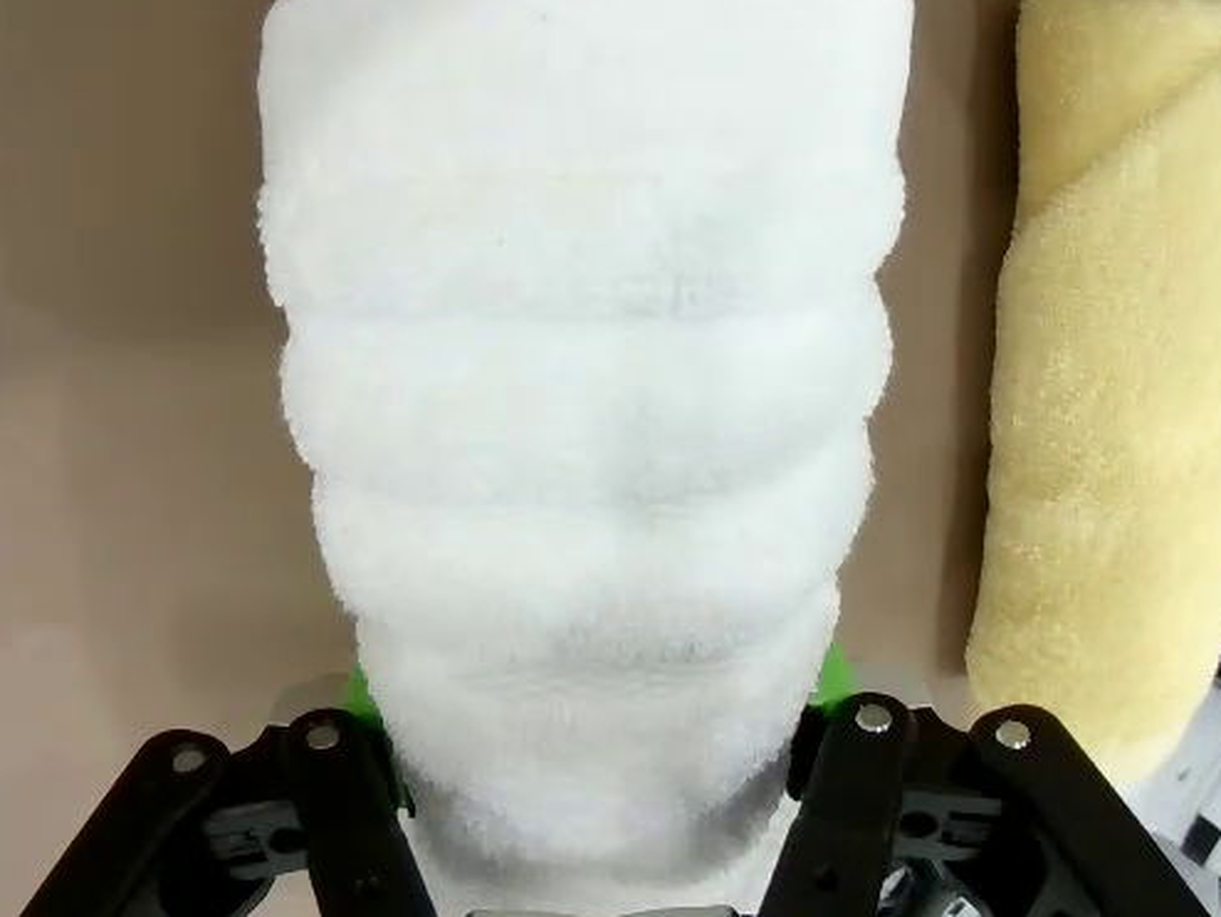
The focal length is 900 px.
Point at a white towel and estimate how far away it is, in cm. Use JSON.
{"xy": [587, 374], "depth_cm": 8.6}
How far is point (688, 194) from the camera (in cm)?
8.2
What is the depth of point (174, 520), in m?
0.144
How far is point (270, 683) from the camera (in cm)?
16.0
